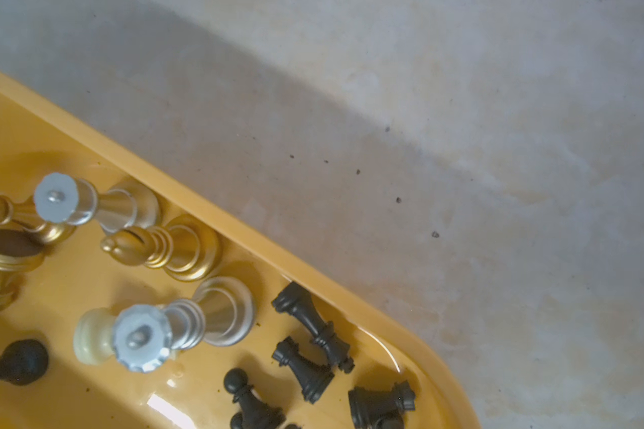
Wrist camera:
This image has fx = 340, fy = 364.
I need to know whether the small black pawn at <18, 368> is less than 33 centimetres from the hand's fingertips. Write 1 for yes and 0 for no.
1
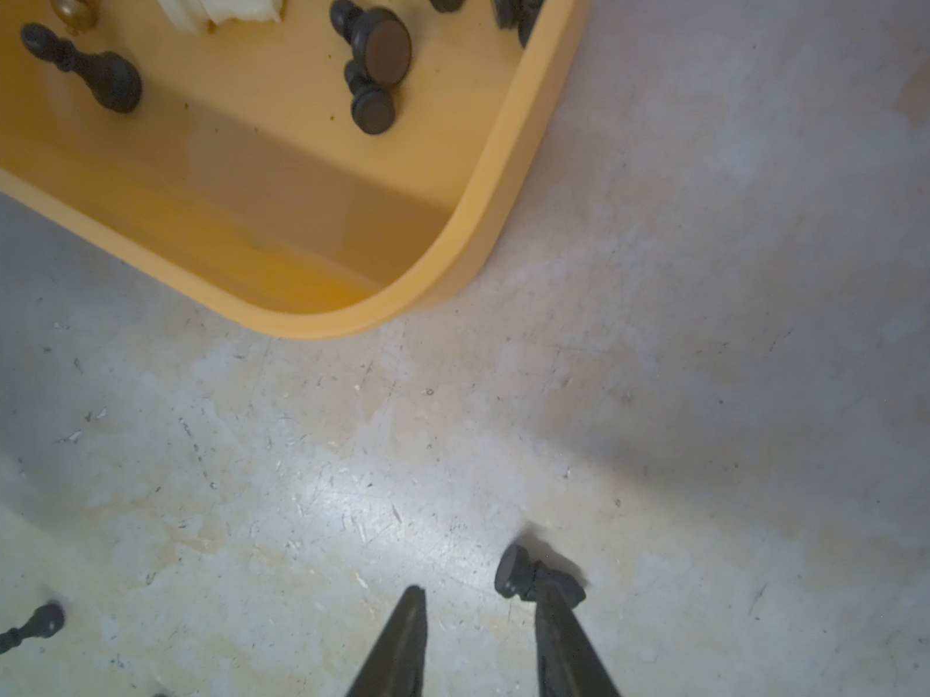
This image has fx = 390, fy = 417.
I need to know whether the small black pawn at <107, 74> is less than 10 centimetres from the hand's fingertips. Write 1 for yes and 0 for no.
0
